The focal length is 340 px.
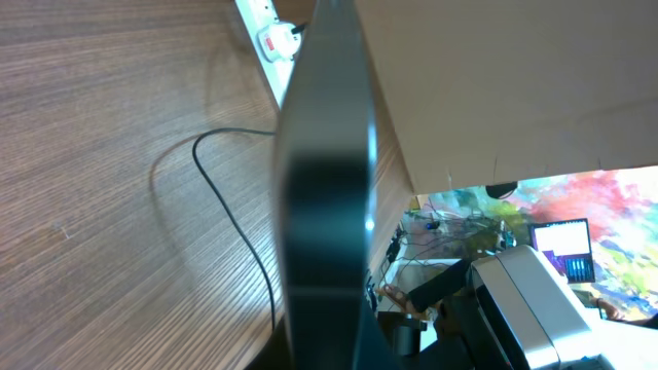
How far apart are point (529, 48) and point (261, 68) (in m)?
0.546

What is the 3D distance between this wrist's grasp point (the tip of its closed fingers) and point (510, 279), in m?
0.071

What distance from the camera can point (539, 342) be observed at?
10.5 cm

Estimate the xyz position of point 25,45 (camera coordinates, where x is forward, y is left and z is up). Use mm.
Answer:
(281, 259, 120)

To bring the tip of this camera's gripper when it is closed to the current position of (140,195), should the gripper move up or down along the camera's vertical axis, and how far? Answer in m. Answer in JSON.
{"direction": "up", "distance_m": 0.024}

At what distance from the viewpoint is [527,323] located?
0.109m

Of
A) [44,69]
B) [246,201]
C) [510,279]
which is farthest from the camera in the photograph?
[246,201]

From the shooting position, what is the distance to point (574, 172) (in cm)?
74.6

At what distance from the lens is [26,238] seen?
0.267 m

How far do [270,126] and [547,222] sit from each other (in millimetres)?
2291

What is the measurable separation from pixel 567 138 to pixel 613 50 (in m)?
0.182

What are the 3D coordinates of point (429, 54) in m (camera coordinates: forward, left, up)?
(0.772, -0.232, 0.305)

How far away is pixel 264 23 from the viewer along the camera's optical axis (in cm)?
49.1

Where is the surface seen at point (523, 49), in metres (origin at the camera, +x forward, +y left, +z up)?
(0.678, -0.399, 0.280)

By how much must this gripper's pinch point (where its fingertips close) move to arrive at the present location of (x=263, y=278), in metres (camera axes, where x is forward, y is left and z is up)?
(0.373, 0.091, -0.095)

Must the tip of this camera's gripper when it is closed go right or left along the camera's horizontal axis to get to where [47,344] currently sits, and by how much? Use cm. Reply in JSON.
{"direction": "left", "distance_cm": 22.9}

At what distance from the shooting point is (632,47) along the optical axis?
598mm

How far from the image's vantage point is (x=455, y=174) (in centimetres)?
89.2

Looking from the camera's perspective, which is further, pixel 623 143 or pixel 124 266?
pixel 623 143

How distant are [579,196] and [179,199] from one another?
2.472 meters

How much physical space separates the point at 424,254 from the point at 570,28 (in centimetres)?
199.1

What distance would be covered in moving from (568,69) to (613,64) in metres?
0.069

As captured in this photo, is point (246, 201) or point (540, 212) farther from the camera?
point (540, 212)

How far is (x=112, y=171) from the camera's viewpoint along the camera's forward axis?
32.5cm

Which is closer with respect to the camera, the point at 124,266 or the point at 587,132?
the point at 124,266

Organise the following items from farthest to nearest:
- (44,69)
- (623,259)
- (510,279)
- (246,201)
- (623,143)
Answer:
(623,259) > (623,143) > (246,201) > (44,69) > (510,279)

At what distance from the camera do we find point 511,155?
798mm
